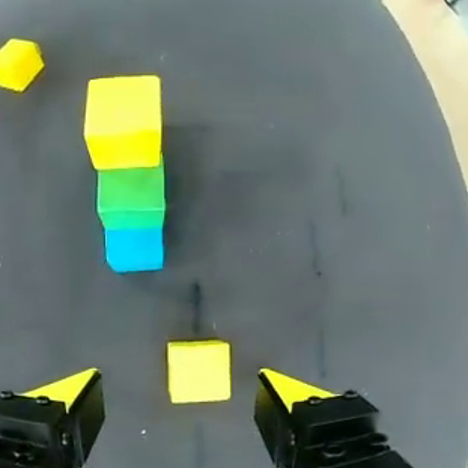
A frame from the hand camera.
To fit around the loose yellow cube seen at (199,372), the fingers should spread 3.2 centimetres.
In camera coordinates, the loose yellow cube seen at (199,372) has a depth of 15.2 centimetres.
